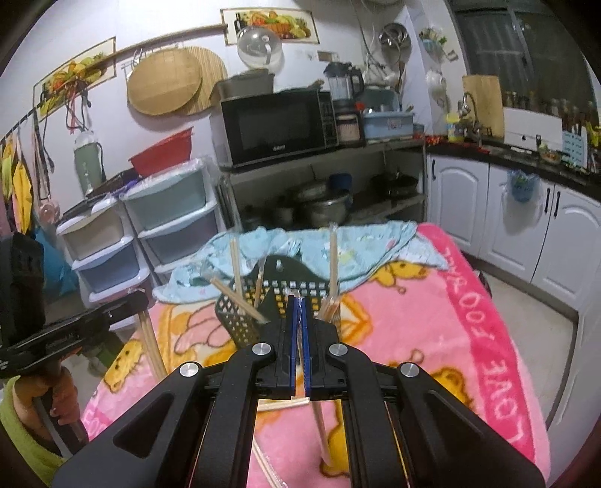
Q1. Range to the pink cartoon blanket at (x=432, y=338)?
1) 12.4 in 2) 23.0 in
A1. 1) 12.4 in

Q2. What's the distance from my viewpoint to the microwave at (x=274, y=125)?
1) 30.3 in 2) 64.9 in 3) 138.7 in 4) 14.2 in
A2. 1) 30.3 in

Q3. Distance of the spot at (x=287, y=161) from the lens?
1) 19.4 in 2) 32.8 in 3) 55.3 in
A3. 2) 32.8 in

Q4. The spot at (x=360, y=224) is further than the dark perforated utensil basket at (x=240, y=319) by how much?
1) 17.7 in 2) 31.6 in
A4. 2) 31.6 in

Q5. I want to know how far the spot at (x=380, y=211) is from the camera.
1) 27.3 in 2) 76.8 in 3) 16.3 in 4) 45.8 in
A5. 4) 45.8 in

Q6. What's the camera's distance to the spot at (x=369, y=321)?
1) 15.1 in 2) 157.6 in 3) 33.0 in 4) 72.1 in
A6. 1) 15.1 in

